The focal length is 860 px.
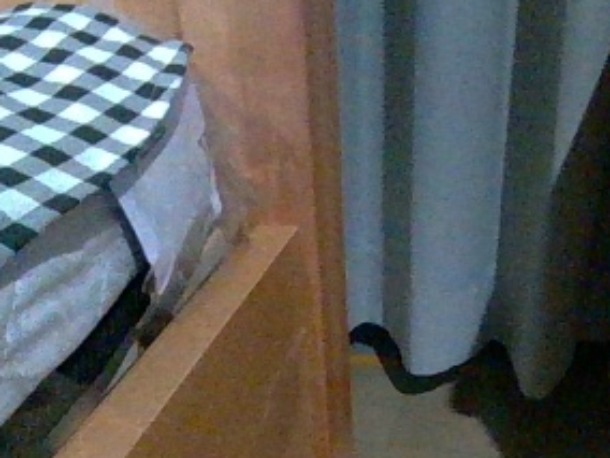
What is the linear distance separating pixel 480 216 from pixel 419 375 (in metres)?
0.200

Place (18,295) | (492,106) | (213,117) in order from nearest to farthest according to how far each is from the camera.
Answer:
(18,295) → (213,117) → (492,106)

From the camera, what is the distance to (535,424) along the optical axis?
34.91 inches

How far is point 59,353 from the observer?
303mm

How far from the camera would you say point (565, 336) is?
86.7 cm

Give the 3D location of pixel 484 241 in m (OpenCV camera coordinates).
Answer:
(0.184, 0.013, 0.871)

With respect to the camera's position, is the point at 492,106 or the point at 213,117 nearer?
the point at 213,117

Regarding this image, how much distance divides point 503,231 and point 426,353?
0.160 meters

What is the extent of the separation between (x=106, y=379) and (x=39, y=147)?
0.086m

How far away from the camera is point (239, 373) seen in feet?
1.240

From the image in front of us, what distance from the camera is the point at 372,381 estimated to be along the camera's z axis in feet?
3.219

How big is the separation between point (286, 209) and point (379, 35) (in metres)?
0.423

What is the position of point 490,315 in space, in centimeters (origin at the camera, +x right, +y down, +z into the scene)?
(20.6, 9.5, 93.5)

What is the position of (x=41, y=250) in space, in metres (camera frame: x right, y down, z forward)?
(-0.086, 0.008, 0.302)

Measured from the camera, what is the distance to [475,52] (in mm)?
781

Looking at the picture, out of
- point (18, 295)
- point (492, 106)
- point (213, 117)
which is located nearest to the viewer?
point (18, 295)

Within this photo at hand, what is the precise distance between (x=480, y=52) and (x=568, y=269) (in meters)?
0.227

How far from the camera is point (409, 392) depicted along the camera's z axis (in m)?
0.957

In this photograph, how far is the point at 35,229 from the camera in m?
0.284

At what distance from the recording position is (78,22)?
0.415 meters

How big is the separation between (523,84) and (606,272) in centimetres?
21.4

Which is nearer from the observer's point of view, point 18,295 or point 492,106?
point 18,295
